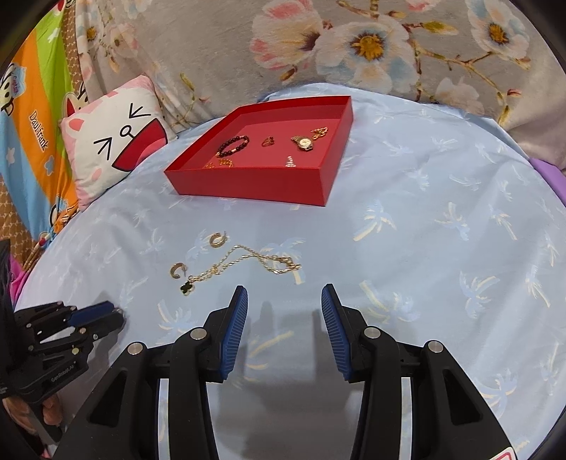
distance from camera to the spot at pixel x=300, y=268 in m? 0.180 meters
So is the spot at pixel x=374, y=172 further from the camera than 0.53 meters, would you say? Return a boolean. False
the depth at the spot at pixel x=145, y=339 in m? 0.150 meters
Which is nearer to us in this shot, the spot at pixel x=337, y=322 or the spot at pixel x=300, y=122? The spot at pixel x=337, y=322
